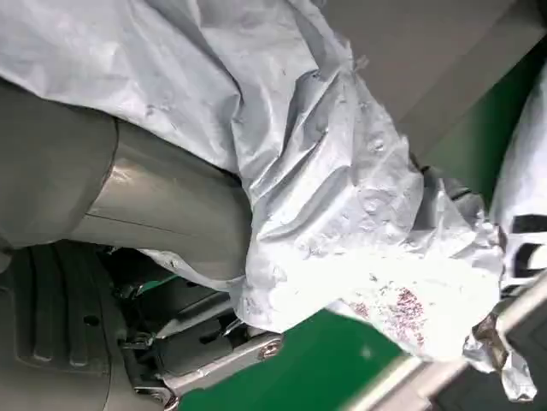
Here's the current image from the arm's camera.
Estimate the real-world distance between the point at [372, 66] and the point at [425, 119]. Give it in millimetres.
67 millimeters

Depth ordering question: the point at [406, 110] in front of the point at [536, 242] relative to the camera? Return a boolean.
true

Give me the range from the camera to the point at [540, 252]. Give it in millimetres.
393 millimeters

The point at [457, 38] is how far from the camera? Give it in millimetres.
263 millimeters

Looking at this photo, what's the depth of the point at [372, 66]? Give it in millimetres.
249 millimeters

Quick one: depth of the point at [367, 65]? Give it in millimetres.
247 millimeters

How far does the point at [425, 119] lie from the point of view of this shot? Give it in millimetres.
286 millimeters

